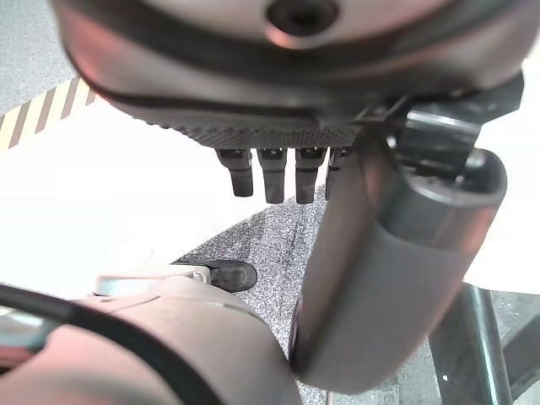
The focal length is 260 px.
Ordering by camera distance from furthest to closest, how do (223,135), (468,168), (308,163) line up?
(308,163), (223,135), (468,168)

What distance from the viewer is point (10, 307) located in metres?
0.068

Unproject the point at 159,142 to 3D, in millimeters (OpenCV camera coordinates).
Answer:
(-295, -172, 614)

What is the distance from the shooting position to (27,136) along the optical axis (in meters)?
0.593

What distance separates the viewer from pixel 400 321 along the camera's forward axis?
0.220 ft

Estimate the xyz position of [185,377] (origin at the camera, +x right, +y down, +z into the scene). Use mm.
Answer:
(-25, 42, 65)

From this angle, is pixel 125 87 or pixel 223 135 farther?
pixel 223 135

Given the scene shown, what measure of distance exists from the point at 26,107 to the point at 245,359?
2.788ft

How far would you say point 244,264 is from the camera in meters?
0.585

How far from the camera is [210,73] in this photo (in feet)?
0.174

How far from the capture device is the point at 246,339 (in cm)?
9.6

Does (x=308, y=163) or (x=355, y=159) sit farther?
(x=308, y=163)

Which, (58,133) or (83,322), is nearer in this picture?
(83,322)

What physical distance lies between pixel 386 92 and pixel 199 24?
38 millimetres

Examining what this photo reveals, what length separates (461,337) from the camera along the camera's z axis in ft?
1.082

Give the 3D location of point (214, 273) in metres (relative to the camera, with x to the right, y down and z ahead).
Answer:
(-0.146, 0.129, 0.548)

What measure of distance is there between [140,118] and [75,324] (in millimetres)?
58

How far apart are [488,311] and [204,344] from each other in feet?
1.249

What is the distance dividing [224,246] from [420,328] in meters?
0.556

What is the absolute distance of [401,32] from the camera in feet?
0.146

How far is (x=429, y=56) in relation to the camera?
46 mm

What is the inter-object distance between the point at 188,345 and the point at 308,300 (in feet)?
0.125

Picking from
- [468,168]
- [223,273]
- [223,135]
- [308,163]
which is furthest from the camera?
[223,273]
